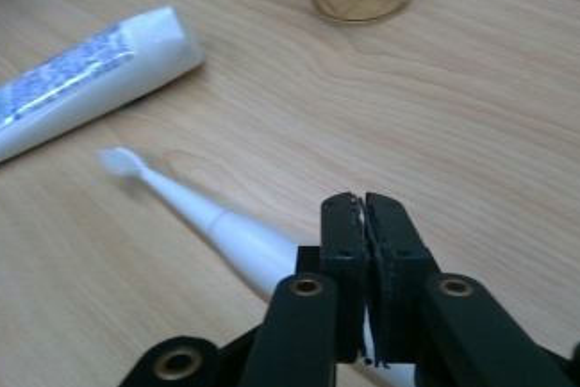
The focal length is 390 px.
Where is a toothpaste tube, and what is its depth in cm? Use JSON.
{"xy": [74, 70], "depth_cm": 21.4}
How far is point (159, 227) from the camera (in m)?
0.192
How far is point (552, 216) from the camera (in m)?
0.169
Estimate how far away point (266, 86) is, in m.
0.230
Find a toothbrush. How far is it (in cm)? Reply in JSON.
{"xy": [216, 222], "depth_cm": 17.9}
